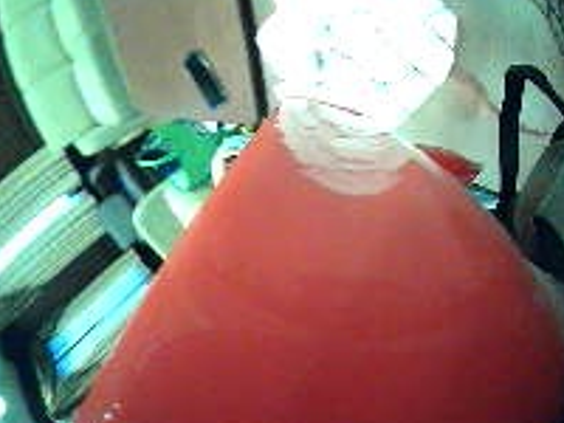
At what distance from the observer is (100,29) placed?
637mm

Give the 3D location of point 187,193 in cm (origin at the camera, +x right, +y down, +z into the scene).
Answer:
(-44.0, -8.5, 96.1)

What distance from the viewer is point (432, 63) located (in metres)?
0.21

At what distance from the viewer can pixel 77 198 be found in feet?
6.94

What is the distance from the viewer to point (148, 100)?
0.62 m

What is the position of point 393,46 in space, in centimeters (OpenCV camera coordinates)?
(14.3, -20.0, 21.1)

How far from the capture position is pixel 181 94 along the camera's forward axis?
1.712 feet

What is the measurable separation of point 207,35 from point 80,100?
125.4cm

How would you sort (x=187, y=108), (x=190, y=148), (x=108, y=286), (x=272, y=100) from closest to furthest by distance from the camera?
1. (x=272, y=100)
2. (x=187, y=108)
3. (x=190, y=148)
4. (x=108, y=286)

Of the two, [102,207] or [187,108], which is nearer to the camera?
[187,108]

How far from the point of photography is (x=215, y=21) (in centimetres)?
32.8

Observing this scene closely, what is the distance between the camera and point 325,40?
0.23 m

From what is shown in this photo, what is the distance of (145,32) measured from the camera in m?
0.42

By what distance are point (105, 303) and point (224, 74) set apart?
367.4 centimetres

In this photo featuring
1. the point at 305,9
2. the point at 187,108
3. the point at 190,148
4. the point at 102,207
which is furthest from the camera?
the point at 102,207

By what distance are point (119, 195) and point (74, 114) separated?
3.110 feet

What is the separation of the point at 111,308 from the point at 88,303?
0.51 metres

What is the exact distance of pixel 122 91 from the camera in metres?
0.84

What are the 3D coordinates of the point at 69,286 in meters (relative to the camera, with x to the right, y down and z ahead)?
(-3.251, 1.231, 2.314)

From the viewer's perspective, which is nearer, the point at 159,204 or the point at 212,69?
the point at 212,69

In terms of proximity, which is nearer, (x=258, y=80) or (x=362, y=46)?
(x=362, y=46)

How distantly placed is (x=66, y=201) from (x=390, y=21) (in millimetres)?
3454

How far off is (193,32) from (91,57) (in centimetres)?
86.2
